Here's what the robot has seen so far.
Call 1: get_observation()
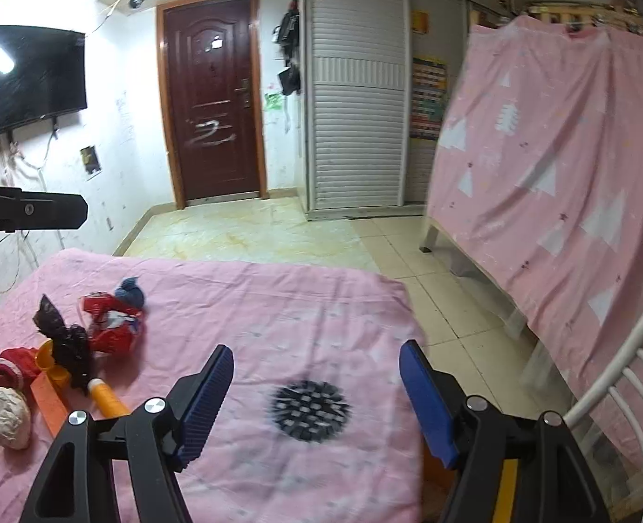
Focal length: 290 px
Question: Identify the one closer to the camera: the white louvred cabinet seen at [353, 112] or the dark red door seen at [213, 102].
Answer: The white louvred cabinet.

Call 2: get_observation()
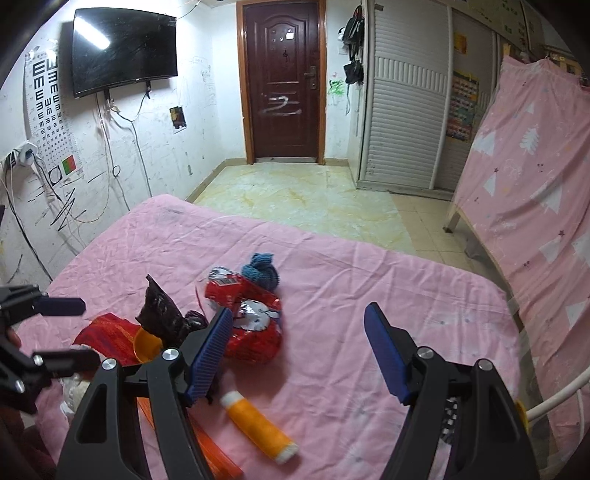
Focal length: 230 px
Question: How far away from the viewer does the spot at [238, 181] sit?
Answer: Roughly 2.14 metres.

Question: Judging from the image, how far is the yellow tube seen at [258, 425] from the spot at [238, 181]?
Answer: Roughly 2.26 metres.

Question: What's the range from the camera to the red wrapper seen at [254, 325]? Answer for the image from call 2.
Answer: Roughly 0.14 metres.

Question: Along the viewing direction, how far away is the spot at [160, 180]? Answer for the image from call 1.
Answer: Roughly 2.31 metres.

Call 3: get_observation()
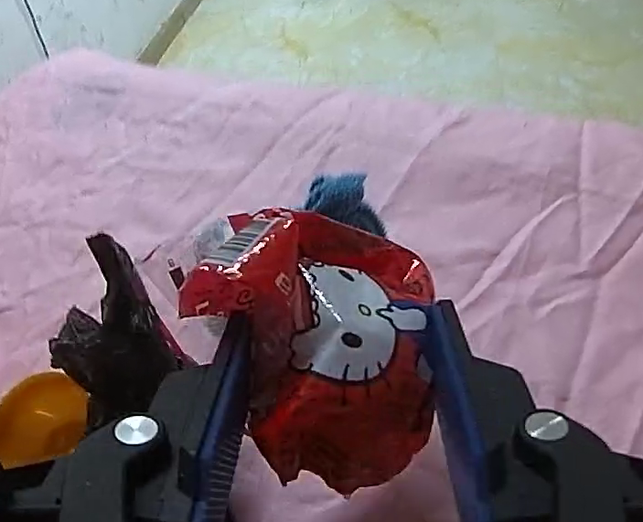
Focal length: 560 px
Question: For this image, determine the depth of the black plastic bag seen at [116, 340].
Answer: Roughly 0.12 metres.

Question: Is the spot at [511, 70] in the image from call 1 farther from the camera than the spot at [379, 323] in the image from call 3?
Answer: Yes.

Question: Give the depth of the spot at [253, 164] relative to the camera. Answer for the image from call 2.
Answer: Roughly 2.47 metres.

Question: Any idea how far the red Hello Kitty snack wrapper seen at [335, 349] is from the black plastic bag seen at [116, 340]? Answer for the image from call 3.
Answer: Roughly 0.05 metres.

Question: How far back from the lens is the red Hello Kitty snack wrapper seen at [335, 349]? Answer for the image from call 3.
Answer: Roughly 0.11 metres.

